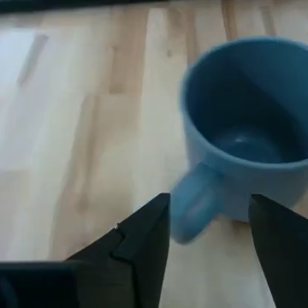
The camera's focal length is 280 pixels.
[request] Which is closest to the pincers, the blue-grey mug located at (273, 128) or the handle located at (191, 204)?
[reply] The handle
